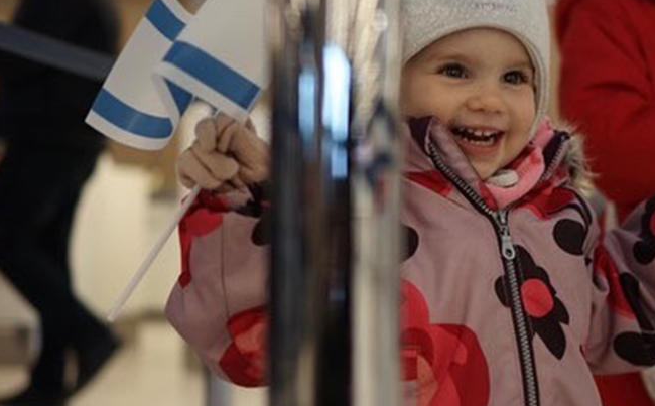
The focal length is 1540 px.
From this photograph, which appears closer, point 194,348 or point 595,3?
point 194,348

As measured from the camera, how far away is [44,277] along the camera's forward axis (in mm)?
4689

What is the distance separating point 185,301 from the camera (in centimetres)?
120

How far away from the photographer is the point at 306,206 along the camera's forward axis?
2.09ft

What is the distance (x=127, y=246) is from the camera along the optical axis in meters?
7.66

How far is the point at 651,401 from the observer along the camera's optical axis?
69.8 inches

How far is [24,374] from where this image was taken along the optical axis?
6221mm

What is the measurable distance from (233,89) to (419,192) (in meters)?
0.28

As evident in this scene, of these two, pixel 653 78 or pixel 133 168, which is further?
pixel 133 168

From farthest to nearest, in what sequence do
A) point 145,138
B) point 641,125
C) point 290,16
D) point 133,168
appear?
point 133,168
point 641,125
point 145,138
point 290,16

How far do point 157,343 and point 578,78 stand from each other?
19.4 ft

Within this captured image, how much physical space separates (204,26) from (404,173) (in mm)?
294

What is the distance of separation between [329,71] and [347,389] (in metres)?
0.13

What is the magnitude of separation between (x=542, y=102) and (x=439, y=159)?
137 millimetres

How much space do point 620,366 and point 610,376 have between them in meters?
0.38

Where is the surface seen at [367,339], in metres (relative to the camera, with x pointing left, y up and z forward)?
(-0.02, -0.06, 0.65)

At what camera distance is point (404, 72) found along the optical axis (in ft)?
4.57

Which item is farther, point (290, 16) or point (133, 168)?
point (133, 168)

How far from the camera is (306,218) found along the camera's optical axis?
0.64 meters

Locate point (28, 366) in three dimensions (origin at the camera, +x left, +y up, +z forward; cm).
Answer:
(122, -67, 642)

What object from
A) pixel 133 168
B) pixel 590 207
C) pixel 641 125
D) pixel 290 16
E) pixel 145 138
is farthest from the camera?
pixel 133 168

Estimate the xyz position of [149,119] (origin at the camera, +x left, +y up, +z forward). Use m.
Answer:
(0.14, 0.06, 1.19)

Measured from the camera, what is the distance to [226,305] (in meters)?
1.20
